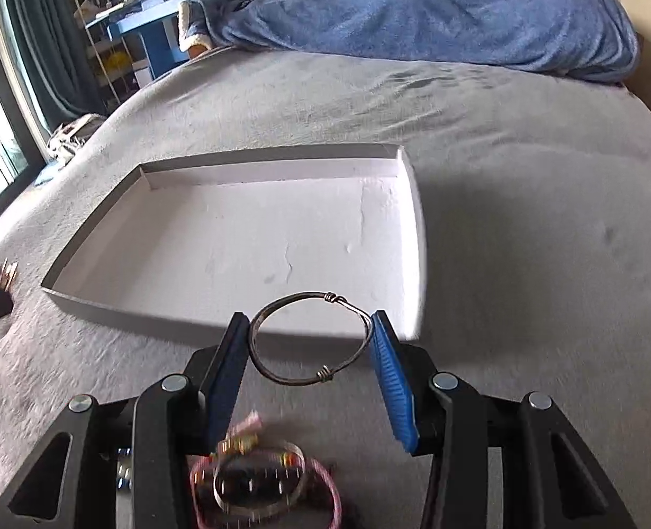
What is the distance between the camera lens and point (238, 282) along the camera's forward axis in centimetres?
23.2

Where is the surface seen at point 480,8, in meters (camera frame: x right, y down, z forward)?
(0.430, -0.668, 0.593)

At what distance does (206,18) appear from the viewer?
73.8cm

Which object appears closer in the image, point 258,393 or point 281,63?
point 258,393

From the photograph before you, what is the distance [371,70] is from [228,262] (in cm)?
53.4

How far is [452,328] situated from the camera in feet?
0.62

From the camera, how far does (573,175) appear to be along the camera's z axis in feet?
0.94

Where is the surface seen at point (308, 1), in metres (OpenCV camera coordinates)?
(-0.038, -0.757, 0.719)

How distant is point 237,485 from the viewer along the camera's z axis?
0.433 feet

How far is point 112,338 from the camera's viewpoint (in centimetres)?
20.5

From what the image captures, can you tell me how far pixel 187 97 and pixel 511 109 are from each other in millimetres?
616

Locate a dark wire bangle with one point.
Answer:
(311, 338)

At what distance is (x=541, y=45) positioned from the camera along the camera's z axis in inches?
20.57

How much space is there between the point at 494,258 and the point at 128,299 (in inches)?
11.30

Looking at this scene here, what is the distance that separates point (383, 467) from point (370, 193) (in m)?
0.22

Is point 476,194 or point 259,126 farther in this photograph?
point 259,126

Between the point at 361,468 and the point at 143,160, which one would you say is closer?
the point at 361,468

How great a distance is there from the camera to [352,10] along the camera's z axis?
2.269 feet
